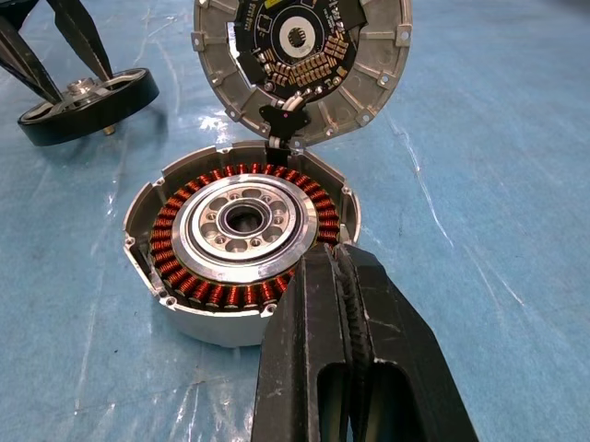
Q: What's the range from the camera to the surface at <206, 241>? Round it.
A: 0.14 m
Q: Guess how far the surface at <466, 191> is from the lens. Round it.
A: 0.20 m
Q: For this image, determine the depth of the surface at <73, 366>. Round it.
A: 0.14 m
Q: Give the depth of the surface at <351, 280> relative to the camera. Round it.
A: 0.08 m
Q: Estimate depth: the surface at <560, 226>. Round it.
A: 0.18 m
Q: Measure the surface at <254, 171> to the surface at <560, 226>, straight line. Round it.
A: 0.15 m
